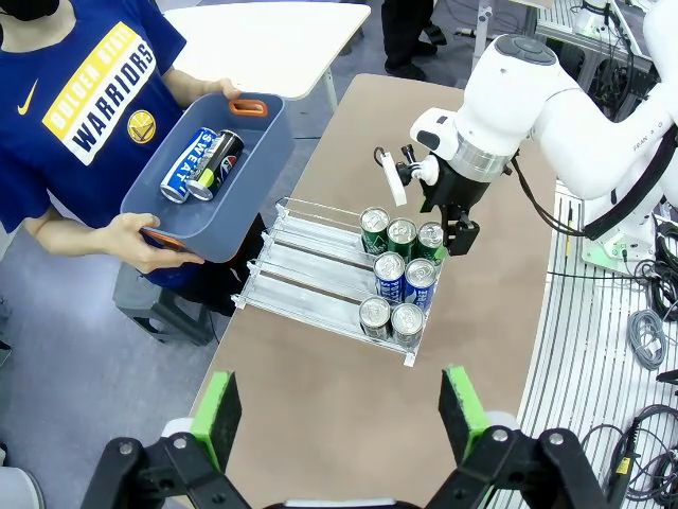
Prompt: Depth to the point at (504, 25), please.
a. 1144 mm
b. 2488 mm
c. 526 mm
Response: b

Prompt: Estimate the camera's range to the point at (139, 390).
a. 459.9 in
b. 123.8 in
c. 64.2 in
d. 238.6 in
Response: c

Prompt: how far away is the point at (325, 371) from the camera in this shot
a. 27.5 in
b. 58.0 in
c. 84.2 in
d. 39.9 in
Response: a

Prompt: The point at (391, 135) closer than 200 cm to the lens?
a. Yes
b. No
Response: a

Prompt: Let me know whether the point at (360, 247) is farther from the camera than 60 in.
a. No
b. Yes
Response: a

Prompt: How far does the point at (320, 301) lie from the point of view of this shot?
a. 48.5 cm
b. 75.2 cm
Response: b

